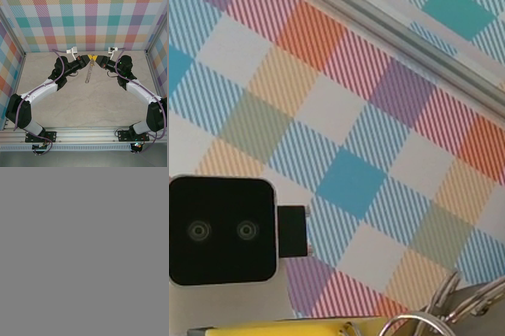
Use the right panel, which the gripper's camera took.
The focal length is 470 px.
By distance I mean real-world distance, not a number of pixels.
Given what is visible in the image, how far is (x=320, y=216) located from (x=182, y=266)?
1.895 ft

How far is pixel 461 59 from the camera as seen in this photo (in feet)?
2.560

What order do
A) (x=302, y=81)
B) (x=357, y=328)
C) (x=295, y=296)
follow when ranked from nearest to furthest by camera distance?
(x=357, y=328) < (x=295, y=296) < (x=302, y=81)

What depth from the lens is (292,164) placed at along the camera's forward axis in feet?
2.478

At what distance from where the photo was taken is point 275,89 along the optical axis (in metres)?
0.768

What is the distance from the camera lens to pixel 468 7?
0.658 metres

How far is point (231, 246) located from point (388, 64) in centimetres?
66.4

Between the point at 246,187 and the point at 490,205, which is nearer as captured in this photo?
the point at 246,187

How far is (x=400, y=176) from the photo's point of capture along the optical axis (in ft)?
2.559

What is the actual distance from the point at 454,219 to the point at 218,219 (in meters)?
0.653

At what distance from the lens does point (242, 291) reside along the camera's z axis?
0.592ft

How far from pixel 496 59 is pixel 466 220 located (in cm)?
26.2

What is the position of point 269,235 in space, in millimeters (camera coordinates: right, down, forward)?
(-27, 27, 189)

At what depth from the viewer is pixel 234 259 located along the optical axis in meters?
0.181

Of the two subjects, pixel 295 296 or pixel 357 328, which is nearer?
pixel 357 328

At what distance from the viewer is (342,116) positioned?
30.66 inches

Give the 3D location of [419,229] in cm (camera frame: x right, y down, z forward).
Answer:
(13.8, 10.2, 77.2)

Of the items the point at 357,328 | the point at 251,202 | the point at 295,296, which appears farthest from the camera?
the point at 295,296

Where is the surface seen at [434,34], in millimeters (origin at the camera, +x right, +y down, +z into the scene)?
(154, -208, 758)

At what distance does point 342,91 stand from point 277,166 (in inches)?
6.37

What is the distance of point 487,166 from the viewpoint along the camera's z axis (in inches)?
31.78

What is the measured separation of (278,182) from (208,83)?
186 mm

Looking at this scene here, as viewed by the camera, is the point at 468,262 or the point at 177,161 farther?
the point at 468,262
